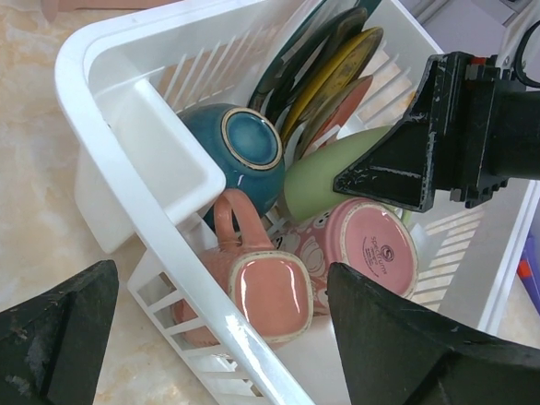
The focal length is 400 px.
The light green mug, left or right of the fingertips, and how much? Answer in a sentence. To line the gripper up with the light green mug, it needs to move 8 centimetres to the right.
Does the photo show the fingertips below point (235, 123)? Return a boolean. True.
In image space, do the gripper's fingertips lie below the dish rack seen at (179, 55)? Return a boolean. True.
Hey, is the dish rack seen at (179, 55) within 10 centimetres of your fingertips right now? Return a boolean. False
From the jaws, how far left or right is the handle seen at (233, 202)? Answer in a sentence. The side-to-side move that centers the gripper on the handle seen at (233, 202) is 1 centimetre to the right.
